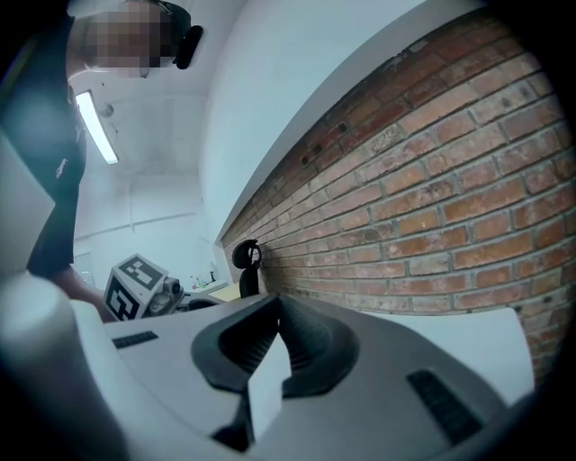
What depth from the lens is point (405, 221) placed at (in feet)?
0.916

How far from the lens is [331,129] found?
380 mm

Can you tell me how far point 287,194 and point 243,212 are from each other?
59.6 cm

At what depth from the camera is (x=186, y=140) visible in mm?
1614

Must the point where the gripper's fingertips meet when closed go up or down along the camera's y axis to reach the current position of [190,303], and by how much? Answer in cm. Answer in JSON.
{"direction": "down", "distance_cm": 6.2}

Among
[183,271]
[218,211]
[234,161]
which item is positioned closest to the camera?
[234,161]

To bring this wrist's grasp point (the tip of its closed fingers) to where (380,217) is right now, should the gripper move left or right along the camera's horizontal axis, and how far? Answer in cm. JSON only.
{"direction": "right", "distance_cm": 26.4}

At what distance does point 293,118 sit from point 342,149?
176mm

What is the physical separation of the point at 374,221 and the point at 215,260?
2187 mm

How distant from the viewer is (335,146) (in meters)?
0.390

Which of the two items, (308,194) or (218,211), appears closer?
(308,194)

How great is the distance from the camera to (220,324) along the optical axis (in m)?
0.061

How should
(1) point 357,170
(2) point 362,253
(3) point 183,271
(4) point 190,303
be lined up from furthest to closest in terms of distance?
(3) point 183,271, (2) point 362,253, (1) point 357,170, (4) point 190,303

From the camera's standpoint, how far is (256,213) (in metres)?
0.911

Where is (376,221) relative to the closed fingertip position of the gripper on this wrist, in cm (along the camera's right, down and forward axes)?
(25.9, -7.4, 23.5)

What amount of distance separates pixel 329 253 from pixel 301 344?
0.446 m

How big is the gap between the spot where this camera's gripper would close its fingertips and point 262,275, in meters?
0.965

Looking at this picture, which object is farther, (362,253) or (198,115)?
(198,115)

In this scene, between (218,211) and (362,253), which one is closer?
(362,253)

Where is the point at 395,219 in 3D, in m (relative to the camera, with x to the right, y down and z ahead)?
(0.283, -0.026, 0.300)

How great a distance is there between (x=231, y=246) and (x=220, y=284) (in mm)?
618

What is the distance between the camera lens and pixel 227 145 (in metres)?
0.775

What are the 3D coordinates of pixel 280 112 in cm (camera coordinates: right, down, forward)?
(-2.1, -37.4, 36.0)

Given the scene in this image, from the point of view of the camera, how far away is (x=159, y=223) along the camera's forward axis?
1.661 metres

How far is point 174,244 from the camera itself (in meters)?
1.719

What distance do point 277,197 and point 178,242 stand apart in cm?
197.2

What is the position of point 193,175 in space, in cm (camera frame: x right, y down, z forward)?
(-179.0, -104.6, 223.3)
